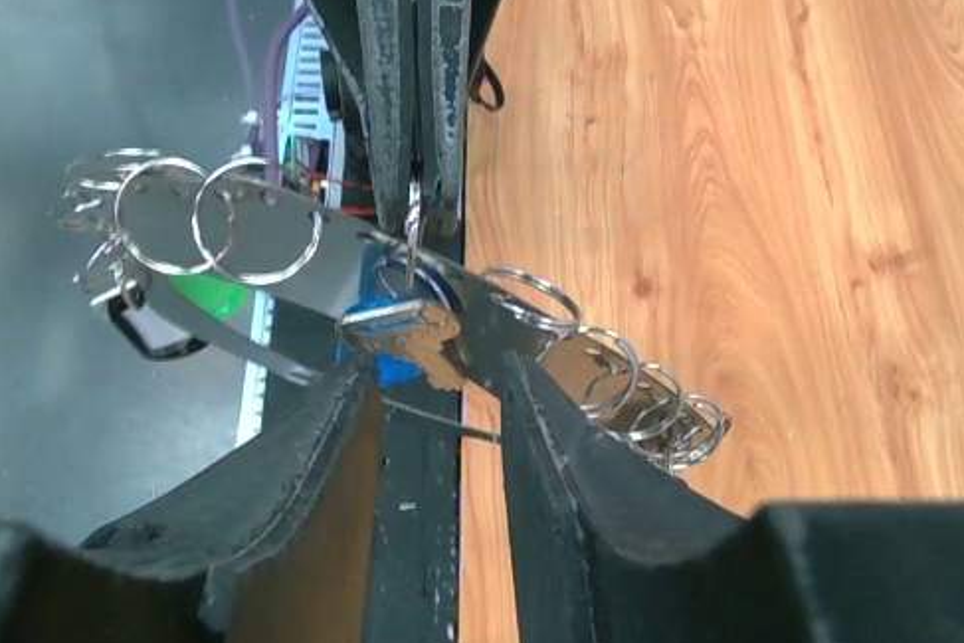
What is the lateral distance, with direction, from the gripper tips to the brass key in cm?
left 0.1 cm
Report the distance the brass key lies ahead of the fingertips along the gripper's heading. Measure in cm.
1.5 cm
